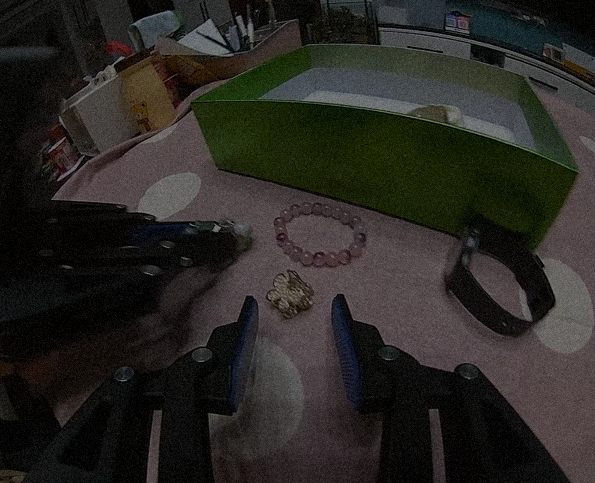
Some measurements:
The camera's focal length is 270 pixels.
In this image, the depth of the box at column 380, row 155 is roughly 14.3 centimetres.
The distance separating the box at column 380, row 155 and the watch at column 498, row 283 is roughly 10.5 centimetres.
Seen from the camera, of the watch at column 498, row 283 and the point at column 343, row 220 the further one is the point at column 343, row 220.
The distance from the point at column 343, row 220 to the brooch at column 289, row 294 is 6.5 centimetres.
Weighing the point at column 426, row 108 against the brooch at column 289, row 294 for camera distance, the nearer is the brooch at column 289, row 294.
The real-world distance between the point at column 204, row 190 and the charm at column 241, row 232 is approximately 8.6 centimetres.
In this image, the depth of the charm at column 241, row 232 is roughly 17.0 centimetres.
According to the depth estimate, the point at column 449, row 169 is 12.3 centimetres from the camera.
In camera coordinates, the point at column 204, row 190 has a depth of 23.0 centimetres.
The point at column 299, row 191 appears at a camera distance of 20.6 centimetres.
